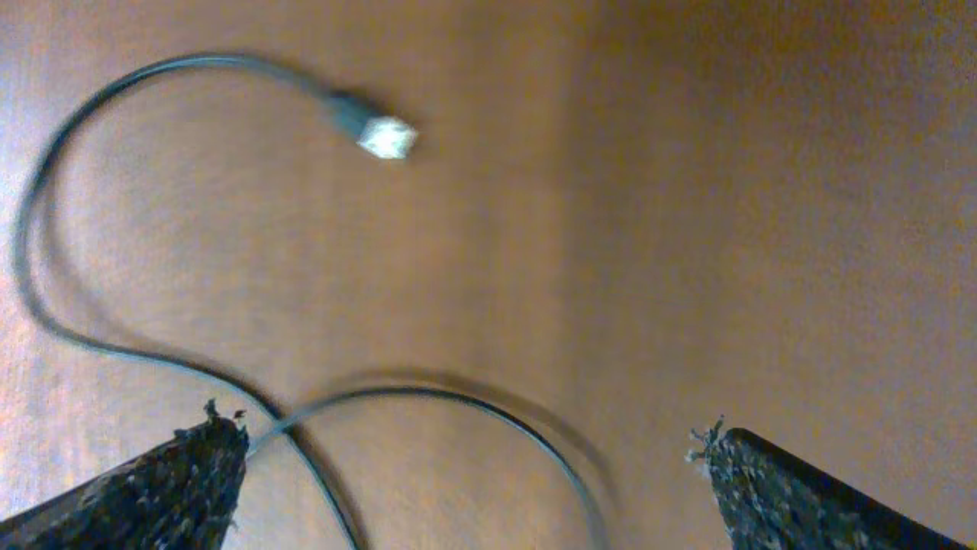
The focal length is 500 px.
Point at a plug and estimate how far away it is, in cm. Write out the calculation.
Location: (377, 130)
Endpoints: (332, 107), (409, 149)
Apparent span = sqrt((409 - 332)^2 + (149 - 107)^2) = 88 px
Actual span: about 3.5 cm
Depth = focal length * actual span / apparent span = 500 * 3.5 / 88 = 19.9 cm
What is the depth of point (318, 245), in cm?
19.8
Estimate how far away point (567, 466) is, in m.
0.204
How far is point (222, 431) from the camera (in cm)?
8.7
